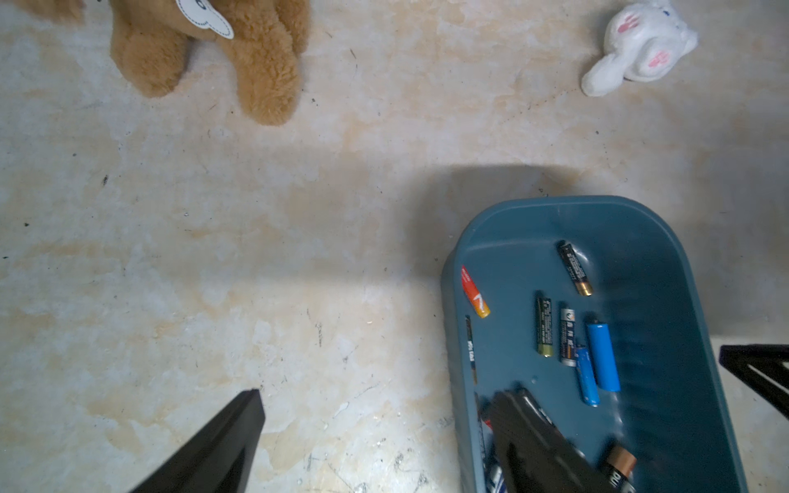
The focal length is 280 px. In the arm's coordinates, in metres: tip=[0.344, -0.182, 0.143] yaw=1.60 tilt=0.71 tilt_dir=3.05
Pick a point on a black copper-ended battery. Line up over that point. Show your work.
Black copper-ended battery: at (573, 268)
Spot straight below the gripper: (369, 356)
Offset right in the picture ≈ 0.175 m
Offset up in the picture ≈ 0.065 m
Picture right, in the arm's axes = (cos(yaw), sin(yaw)) = (cos(1.60), sin(1.60)) = (-0.029, 1.000)
Picture up, in the arm's axes = (-sin(yaw), cos(yaw)) = (-1.000, -0.029)
Move = offset right × picture right + offset up × picture up = 0.175 × (-0.029, 1.000) + 0.065 × (-1.000, -0.029) = (-0.070, 0.173) m
Target = tip + move = (0.344, -0.182) + (-0.070, 0.173) = (0.274, -0.009) m
Length of the move = √((-0.070)² + 0.173²) = 0.187 m
Lined up to begin with (within 0.02 m)? 0.187 ≥ 0.02, so no
